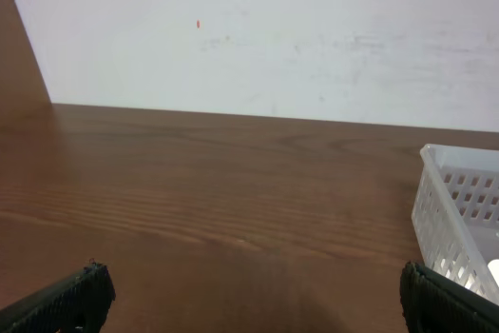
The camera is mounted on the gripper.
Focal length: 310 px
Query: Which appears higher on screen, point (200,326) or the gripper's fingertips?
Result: The gripper's fingertips
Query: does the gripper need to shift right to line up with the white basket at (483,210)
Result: Yes
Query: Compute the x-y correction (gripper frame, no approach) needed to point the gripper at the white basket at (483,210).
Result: 25.7 cm right; 11.6 cm down
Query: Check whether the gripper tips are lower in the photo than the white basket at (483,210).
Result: Yes
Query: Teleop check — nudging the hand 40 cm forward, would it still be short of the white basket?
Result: No
